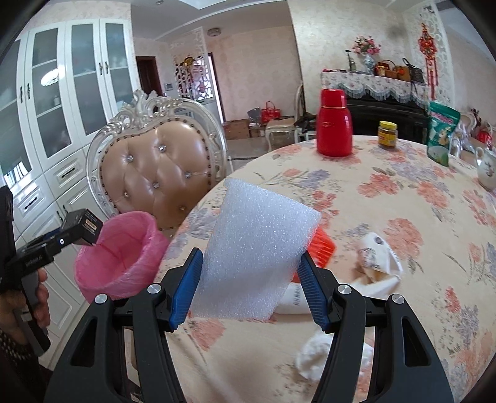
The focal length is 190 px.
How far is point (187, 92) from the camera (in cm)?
294.4
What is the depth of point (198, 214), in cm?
43.9
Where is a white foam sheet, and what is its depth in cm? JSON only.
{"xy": [262, 232], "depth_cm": 10.0}
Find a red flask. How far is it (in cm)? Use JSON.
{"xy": [334, 126], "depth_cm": 55.0}
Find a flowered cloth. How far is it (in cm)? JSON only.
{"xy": [355, 84], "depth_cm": 170.5}
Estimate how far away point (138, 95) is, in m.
0.523
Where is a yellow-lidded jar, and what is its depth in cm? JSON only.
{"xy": [388, 130], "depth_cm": 57.7}
